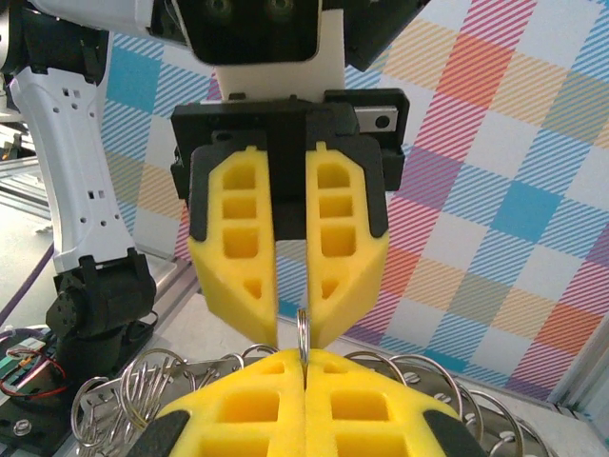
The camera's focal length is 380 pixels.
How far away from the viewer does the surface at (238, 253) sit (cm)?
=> Close to 11.8 cm.
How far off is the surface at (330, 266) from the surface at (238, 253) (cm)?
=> Estimated: 3.0 cm.
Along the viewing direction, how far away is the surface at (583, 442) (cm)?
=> 58.4 cm or so.
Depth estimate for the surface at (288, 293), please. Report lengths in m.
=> Looks like 0.716 m.
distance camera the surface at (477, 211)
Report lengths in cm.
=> The depth is 63.0 cm.
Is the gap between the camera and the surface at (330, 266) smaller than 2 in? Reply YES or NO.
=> NO
